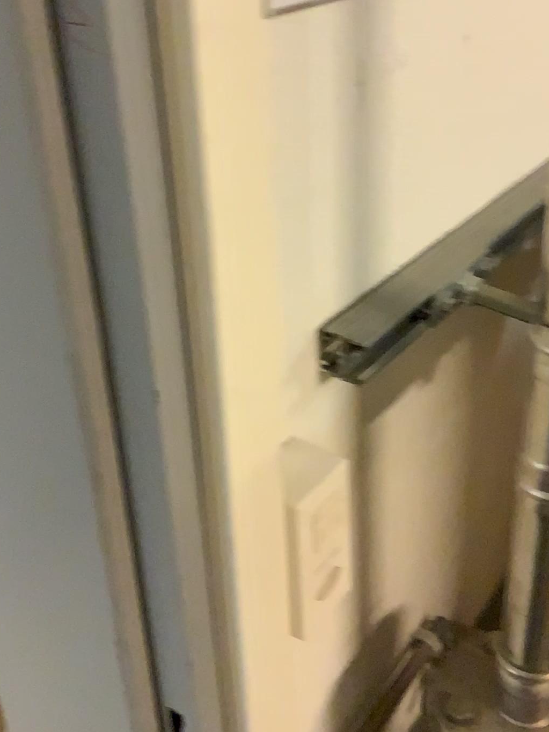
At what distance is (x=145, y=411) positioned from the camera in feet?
1.78

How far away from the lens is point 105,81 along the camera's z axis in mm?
433

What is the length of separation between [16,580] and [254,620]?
20cm

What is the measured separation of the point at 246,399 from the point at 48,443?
0.14 m

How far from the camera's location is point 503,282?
896 mm

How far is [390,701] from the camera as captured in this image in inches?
41.5

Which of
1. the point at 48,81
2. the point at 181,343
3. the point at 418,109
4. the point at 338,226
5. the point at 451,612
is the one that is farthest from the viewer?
the point at 451,612

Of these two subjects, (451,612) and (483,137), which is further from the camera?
(451,612)

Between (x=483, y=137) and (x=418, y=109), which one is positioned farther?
(x=483, y=137)

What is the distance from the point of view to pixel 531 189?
35.1 inches

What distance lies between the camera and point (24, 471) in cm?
63

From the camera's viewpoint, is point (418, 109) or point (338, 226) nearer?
point (338, 226)

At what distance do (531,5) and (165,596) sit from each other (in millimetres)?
668

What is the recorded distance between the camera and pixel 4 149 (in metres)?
0.48

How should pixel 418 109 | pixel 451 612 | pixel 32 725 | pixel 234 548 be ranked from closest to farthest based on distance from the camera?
pixel 234 548
pixel 418 109
pixel 32 725
pixel 451 612

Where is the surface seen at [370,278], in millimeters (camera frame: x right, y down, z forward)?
(85, -77, 750)

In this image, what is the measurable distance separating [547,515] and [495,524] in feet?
2.09

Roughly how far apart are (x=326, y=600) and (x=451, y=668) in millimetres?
194

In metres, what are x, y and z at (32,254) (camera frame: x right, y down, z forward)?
(-0.14, -0.07, 0.51)

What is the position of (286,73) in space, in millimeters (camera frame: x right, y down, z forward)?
(8, -196, 563)

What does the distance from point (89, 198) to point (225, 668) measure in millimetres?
374

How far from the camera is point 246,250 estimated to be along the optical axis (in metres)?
0.51

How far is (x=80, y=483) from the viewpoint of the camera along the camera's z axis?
59cm
